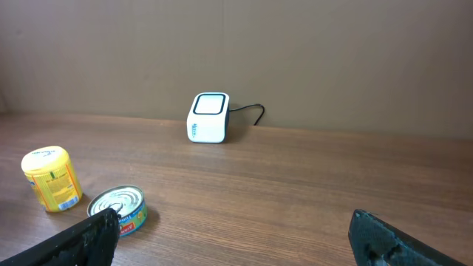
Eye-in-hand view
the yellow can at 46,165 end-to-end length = 0.098m
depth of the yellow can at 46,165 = 0.336m
